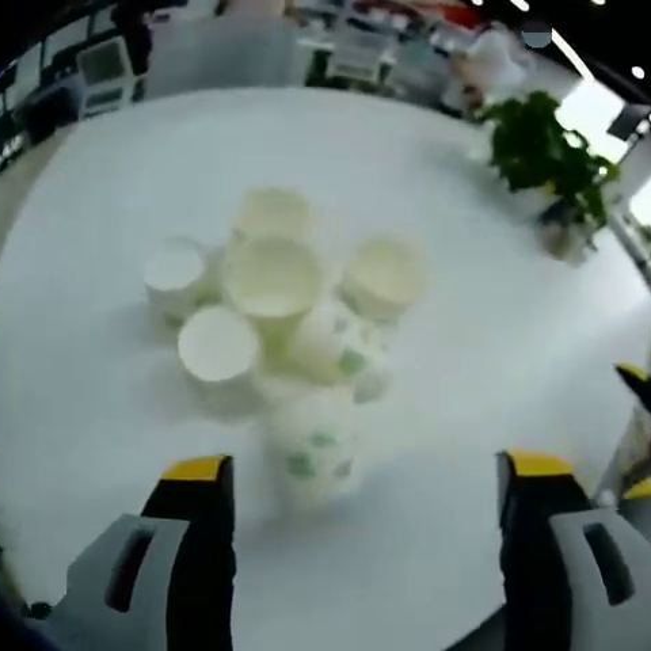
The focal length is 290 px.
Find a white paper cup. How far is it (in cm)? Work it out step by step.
Pixel: (384, 277)
Opposite edges: (351, 260), (417, 299)
Apparent size = √((417 - 351)² + (299 - 260)²) = 77 px
True size ≈ 6.1 cm
Distance = focal length · true size / apparent size = 290 · 6.1 / 77 = 23.0 cm
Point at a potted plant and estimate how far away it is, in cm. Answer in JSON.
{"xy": [547, 156], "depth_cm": 39.4}
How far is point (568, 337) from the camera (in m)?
0.428
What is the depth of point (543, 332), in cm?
40.2
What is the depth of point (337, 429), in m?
0.183
